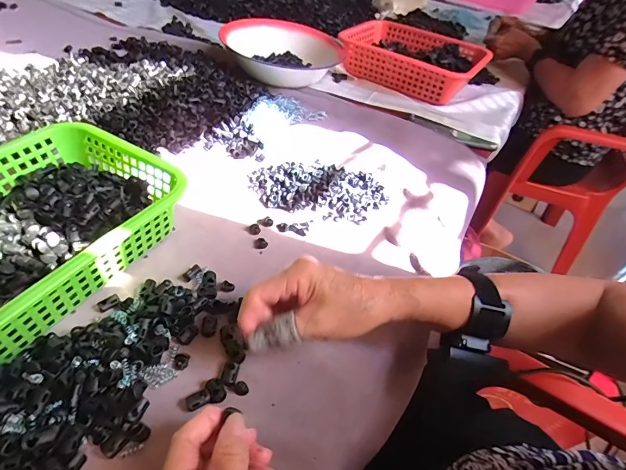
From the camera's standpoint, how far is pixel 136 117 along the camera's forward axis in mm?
607

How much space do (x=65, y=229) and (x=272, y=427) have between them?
0.951ft

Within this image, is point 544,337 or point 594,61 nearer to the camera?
point 544,337

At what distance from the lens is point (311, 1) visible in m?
1.143

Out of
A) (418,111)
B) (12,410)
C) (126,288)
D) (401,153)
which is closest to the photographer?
(12,410)

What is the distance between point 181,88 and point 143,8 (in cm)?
75.6

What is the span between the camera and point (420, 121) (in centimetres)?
72.6

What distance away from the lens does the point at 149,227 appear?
15.58 inches

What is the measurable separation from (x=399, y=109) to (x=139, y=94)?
49.3 centimetres

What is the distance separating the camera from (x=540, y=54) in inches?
42.59

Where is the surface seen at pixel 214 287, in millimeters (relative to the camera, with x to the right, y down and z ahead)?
(-108, 57, 403)

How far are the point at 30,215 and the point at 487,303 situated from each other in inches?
18.08

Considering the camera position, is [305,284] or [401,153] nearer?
[305,284]

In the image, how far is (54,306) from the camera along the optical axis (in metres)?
0.338

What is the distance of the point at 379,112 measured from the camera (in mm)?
735

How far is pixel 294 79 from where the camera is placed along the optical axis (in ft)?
2.449

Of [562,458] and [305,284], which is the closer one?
[305,284]

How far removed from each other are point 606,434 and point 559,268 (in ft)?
3.239

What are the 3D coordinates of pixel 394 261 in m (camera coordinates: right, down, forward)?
(0.102, 0.033, 0.461)

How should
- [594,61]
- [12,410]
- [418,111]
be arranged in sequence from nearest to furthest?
1. [12,410]
2. [418,111]
3. [594,61]

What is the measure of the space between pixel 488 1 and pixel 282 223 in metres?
2.538

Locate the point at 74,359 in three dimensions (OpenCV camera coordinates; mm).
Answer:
(-202, 105, 313)

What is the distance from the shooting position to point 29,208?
38.8cm
